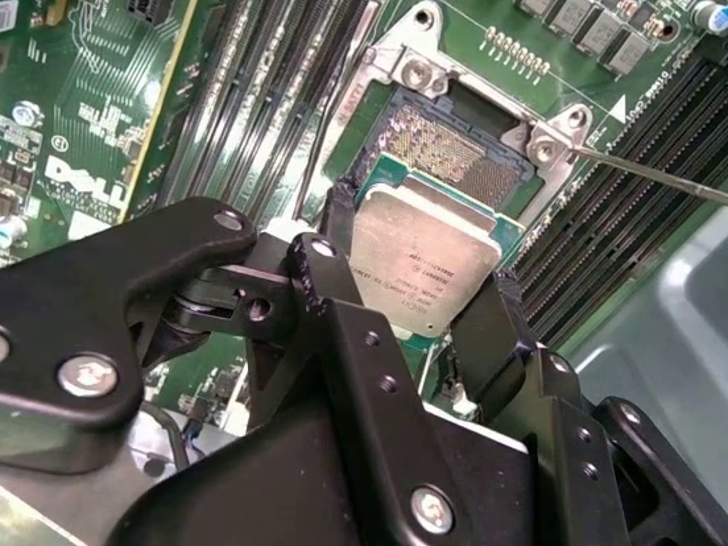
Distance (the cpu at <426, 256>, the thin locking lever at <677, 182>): 0.06m
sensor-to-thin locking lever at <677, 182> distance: 0.12m
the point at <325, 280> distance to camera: 0.10m
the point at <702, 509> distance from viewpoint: 0.09m
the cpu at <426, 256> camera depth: 0.14m
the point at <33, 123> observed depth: 0.16m
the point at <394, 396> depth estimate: 0.08m
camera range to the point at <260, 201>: 0.18m
